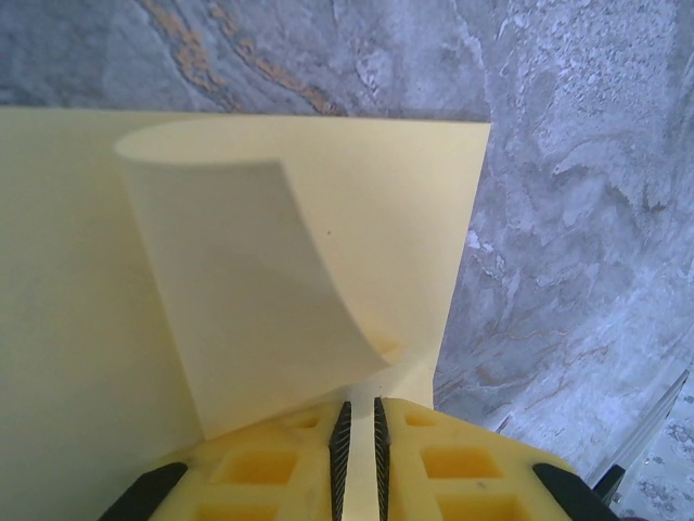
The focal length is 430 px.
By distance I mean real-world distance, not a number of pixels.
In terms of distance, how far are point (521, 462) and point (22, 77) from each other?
0.249 feet

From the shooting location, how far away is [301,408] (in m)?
0.082

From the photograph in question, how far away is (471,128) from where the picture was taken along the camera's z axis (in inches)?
3.30

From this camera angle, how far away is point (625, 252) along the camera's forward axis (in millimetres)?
180

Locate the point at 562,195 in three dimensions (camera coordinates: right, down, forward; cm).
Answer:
(6.0, -1.9, 12.2)

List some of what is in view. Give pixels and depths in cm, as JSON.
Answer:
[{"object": "paper", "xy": [370, 183], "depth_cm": 7.3}]

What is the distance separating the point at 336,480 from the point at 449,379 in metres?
0.053

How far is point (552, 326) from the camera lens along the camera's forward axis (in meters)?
0.157

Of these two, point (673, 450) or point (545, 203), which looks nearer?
point (545, 203)

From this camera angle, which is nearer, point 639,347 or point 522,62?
point 522,62

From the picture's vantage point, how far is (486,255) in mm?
107

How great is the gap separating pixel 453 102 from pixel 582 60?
4.7cm

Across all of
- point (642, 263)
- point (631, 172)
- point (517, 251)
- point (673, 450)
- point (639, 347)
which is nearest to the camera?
point (517, 251)

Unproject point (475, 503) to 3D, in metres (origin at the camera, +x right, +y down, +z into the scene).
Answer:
(0.016, 0.032, 0.056)

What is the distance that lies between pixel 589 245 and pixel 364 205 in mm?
112

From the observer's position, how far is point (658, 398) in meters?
0.454

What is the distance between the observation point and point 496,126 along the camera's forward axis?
8.9 centimetres

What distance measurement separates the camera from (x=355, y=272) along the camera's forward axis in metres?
0.079
